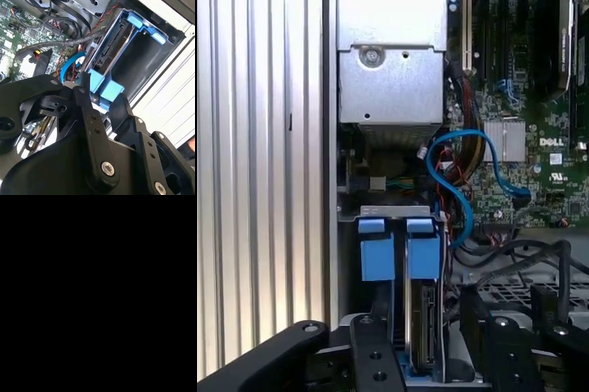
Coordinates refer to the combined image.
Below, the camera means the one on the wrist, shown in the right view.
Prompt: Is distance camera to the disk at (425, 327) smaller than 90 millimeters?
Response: No.

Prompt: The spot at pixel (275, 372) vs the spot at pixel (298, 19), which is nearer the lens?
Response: spot at pixel (275, 372)

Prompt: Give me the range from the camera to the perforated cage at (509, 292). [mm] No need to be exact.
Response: 320

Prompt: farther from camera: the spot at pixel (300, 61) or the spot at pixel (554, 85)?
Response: spot at pixel (300, 61)

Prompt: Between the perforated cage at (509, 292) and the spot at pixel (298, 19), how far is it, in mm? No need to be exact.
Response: 363

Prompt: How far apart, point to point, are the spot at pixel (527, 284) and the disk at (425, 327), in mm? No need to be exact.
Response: 185

